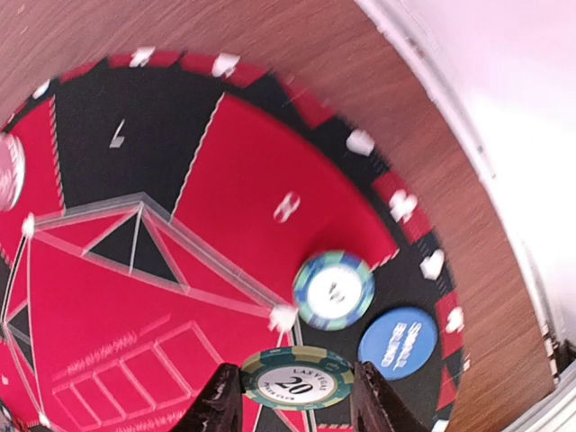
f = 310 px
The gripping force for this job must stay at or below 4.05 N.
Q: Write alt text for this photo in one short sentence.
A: A gripper holds a green chip marked 20 above a red and black surface with white markings.
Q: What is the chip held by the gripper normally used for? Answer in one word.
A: Gambling
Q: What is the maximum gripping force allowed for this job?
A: 4.05 N
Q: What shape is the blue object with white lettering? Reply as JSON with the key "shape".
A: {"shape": "round"}
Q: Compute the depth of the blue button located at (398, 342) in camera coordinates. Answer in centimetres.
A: About 16.6 centimeters
